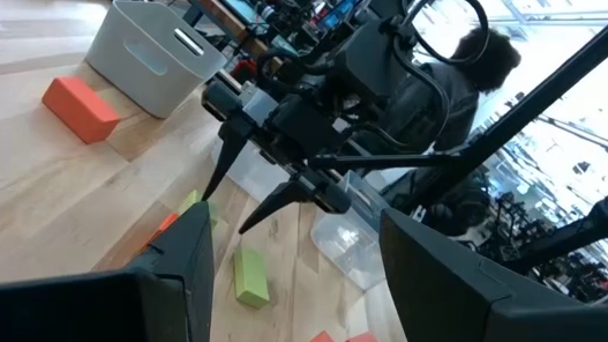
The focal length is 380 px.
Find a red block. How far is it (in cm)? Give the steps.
Position in the image: (82, 109)
Edges: (65, 124), (95, 93)
Size in the image = √((95 - 65)² + (124 - 93)²) = 43 px
Actual size ≈ 4.0 cm
Distance = focal length · actual size / size in the image = 380 · 4.0 / 43 = 35.3 cm
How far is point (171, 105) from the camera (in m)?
0.485
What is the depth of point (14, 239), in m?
0.238
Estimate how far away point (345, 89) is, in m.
0.358
